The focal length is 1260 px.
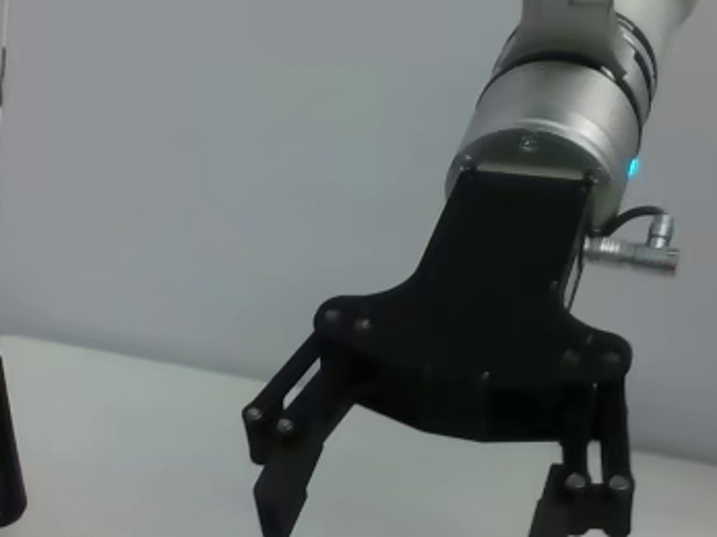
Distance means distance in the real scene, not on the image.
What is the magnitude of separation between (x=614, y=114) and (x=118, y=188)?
0.548 metres

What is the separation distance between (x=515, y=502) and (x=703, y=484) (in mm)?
148

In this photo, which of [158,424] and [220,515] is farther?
[158,424]

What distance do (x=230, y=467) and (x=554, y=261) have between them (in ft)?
1.304

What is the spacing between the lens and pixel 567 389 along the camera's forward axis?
13.85 inches

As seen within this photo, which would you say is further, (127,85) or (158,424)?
(127,85)

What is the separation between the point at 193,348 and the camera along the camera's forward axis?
91.7 centimetres

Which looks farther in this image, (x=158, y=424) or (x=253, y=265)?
(x=253, y=265)

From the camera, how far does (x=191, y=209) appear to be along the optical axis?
2.947 feet

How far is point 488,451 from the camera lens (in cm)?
82.1

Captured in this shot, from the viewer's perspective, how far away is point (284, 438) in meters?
0.371

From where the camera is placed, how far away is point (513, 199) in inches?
15.25

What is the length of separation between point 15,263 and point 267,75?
0.238 metres

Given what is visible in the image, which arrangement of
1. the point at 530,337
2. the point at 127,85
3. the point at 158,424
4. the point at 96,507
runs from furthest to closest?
the point at 127,85, the point at 158,424, the point at 96,507, the point at 530,337

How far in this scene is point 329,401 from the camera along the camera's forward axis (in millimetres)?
375

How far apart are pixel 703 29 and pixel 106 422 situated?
451 millimetres

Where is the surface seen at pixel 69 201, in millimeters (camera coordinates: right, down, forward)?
(-211, -50, 909)

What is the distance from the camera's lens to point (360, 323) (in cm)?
36.9

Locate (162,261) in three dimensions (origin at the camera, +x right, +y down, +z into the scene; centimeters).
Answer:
(-14.3, -0.5, 90.8)

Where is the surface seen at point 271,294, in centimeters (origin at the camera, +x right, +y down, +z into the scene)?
(-6.2, 1.9, 90.2)

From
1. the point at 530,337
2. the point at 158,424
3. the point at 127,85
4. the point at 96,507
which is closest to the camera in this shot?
the point at 530,337

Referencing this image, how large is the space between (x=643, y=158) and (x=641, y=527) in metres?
0.251

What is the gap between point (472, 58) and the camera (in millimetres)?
855
